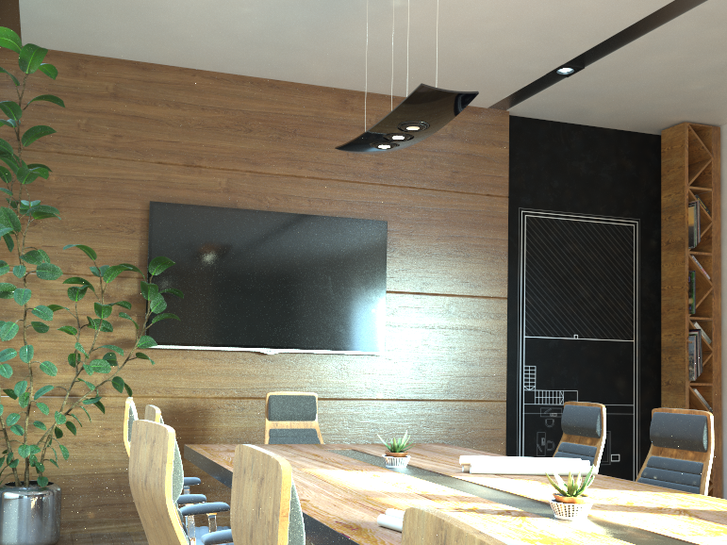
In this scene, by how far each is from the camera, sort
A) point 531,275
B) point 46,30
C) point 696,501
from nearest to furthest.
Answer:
point 696,501 → point 46,30 → point 531,275

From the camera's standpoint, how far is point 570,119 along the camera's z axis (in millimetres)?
8144

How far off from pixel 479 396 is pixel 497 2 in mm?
3429

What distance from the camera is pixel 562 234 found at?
811 centimetres

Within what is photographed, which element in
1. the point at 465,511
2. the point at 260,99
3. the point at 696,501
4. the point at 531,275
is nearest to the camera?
the point at 465,511

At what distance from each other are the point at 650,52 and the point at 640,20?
616 mm

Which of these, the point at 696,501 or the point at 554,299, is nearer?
the point at 696,501

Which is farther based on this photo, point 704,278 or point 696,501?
point 704,278

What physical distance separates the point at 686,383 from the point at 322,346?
3.47 metres

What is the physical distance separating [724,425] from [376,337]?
3491 mm

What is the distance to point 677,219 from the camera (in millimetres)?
8126

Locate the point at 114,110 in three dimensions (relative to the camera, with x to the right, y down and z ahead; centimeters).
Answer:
(-197, -128, 659)

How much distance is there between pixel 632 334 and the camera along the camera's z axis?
8287 mm

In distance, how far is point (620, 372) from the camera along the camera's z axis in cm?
820

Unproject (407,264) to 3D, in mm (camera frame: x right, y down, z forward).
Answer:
(386, -68, 7381)

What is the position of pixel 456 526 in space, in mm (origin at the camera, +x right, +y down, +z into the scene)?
(97, 263, 857)

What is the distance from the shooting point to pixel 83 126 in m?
6.49

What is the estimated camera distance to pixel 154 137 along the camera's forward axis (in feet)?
21.9

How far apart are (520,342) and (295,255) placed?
2341 millimetres

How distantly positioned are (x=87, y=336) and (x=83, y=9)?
2.37 metres

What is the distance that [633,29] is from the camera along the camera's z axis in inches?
240

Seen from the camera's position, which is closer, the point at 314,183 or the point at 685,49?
the point at 685,49

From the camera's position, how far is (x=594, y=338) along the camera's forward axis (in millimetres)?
8125
